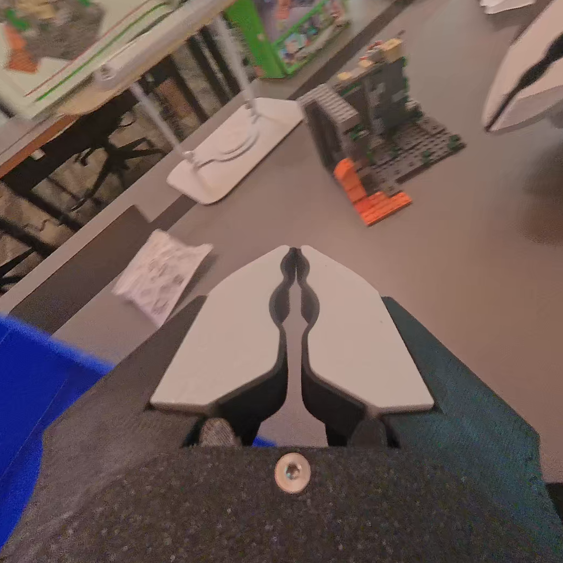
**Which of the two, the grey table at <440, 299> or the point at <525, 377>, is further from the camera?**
The grey table at <440, 299>

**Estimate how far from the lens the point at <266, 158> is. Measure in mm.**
422 millimetres

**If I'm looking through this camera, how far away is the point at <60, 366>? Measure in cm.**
34.5 centimetres

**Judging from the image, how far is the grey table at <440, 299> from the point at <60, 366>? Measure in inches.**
15.6 inches

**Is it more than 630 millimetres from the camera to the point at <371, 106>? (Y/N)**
N

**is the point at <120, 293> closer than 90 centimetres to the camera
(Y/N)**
Y

